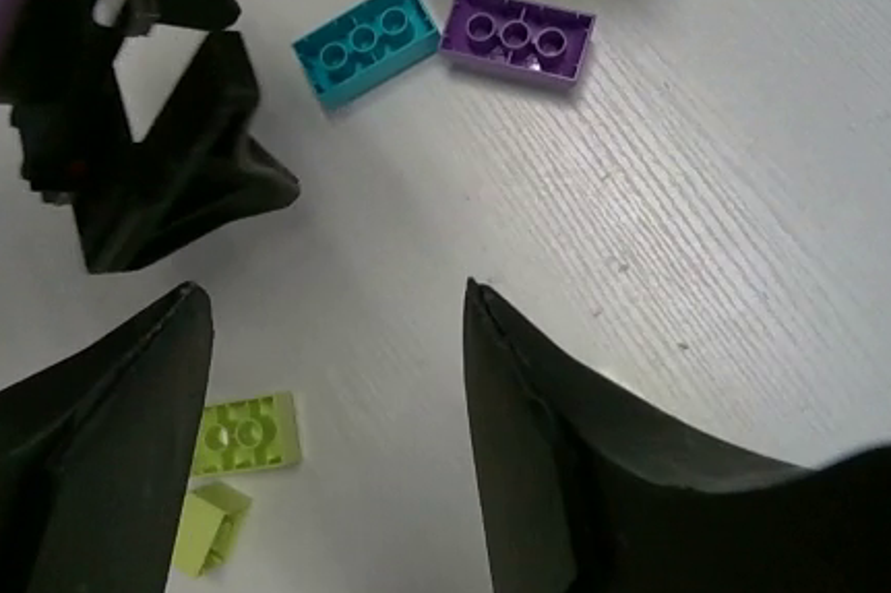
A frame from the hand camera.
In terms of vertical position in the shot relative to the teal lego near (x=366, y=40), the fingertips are further down.
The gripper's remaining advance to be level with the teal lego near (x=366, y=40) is 0.22 m.
